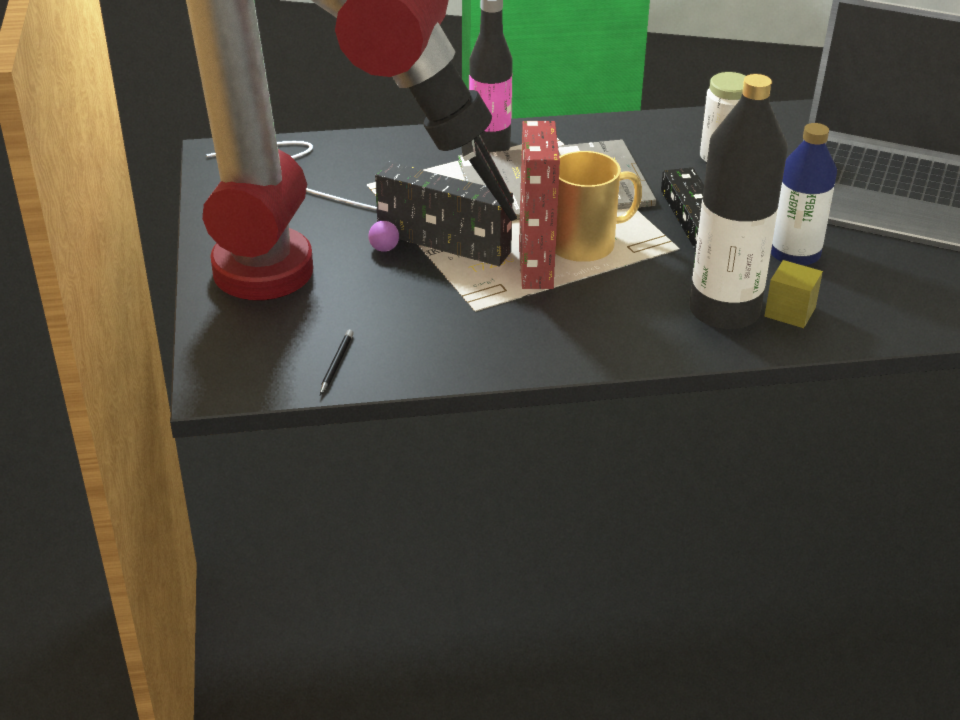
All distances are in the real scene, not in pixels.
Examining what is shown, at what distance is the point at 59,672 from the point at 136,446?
701mm

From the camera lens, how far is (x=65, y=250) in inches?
58.36

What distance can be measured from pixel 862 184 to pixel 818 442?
1044mm

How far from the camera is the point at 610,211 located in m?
1.782

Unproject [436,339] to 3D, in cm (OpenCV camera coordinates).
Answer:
(-5.2, -2.5, 168.6)

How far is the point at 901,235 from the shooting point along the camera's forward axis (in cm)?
185.5

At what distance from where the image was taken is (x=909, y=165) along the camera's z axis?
1986 millimetres

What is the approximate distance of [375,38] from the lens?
4.855 ft

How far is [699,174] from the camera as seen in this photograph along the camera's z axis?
1.988m

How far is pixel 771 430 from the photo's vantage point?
291.8 centimetres

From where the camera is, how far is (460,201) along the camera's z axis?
176.8 centimetres

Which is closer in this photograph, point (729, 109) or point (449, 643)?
point (729, 109)

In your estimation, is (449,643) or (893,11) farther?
(449,643)

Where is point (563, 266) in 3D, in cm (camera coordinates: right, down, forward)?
(10.7, -12.0, 180.5)

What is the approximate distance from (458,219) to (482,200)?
48 millimetres

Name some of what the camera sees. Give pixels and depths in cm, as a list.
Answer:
- ball (383, 236): 180.4 cm
- block (793, 293): 168.7 cm

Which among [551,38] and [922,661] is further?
[551,38]

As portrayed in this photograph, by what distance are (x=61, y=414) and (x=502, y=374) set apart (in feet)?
5.221
